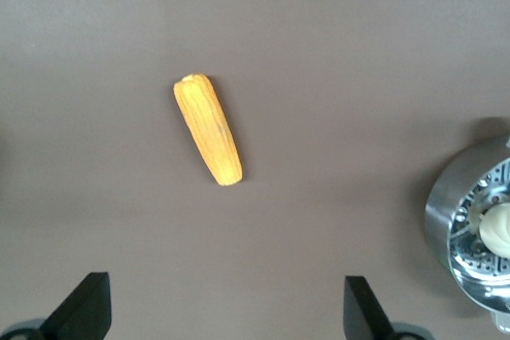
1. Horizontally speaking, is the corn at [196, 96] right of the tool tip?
No
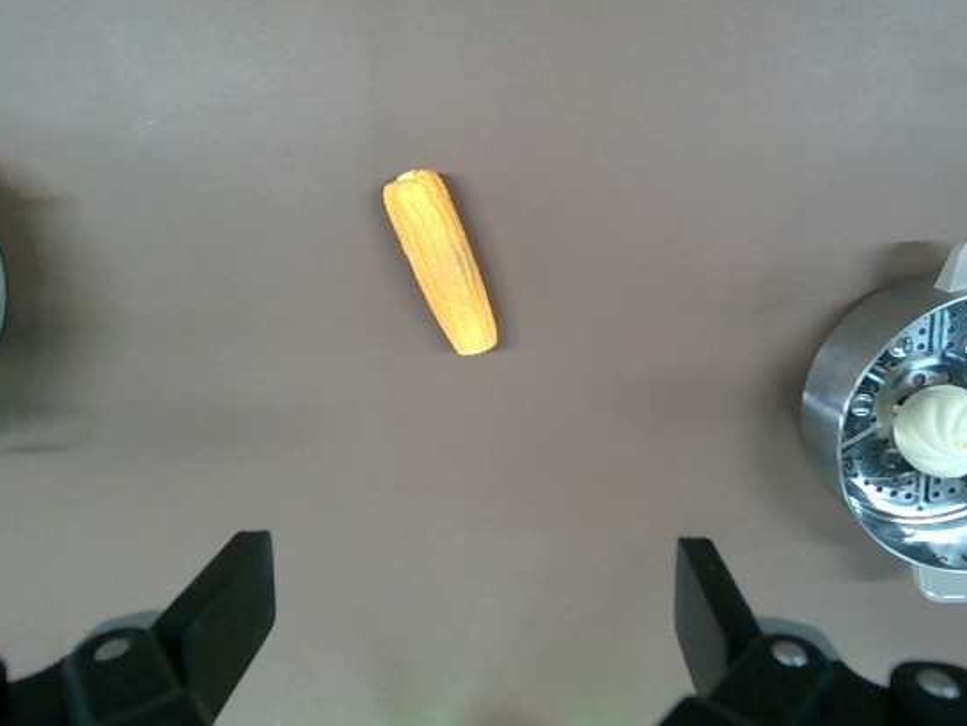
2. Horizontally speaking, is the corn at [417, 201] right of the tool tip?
No
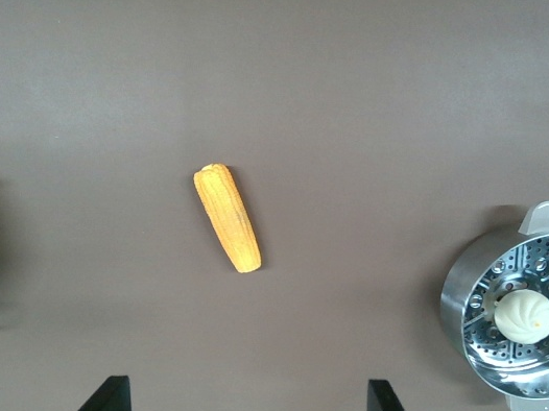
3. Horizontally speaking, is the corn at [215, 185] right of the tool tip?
No
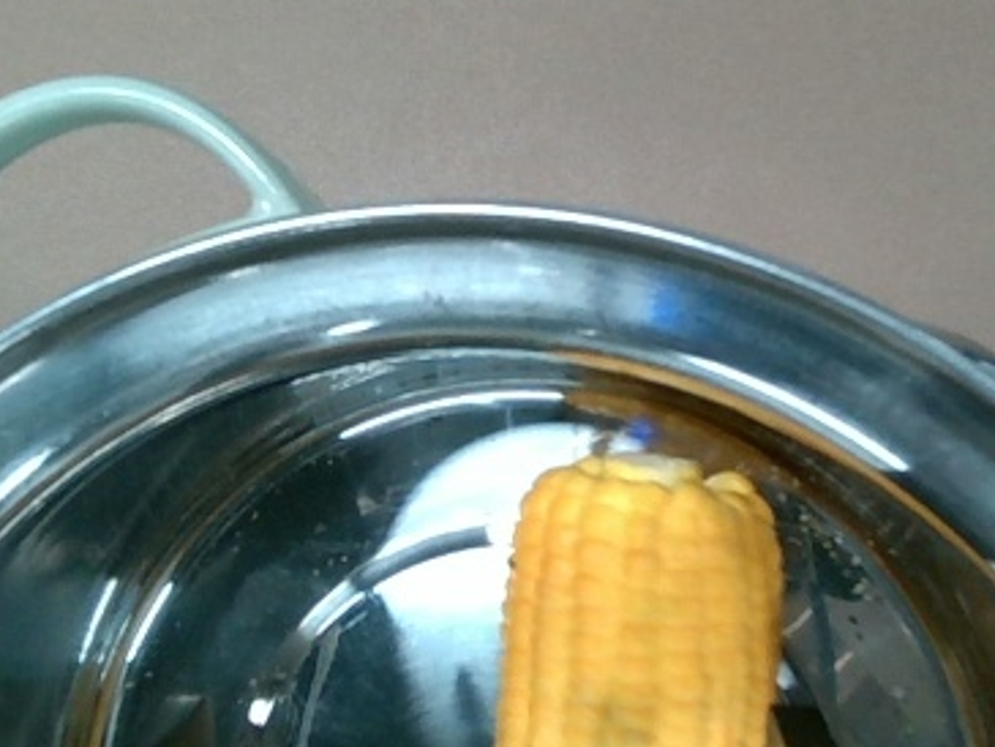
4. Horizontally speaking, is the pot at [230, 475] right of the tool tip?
No
